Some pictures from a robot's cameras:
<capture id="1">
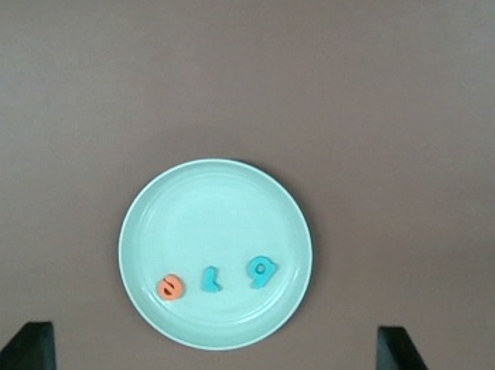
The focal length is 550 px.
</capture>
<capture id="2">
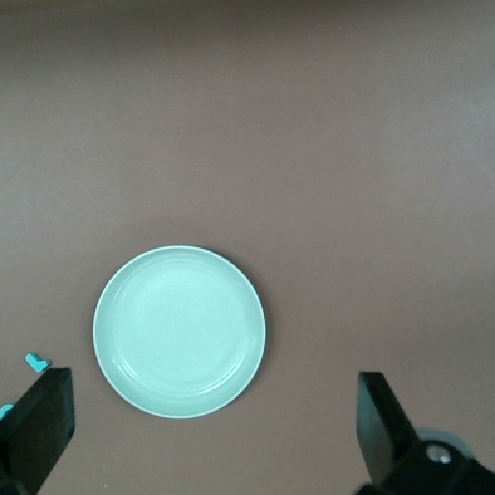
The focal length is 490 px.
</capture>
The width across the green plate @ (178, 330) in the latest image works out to 0.200 m.
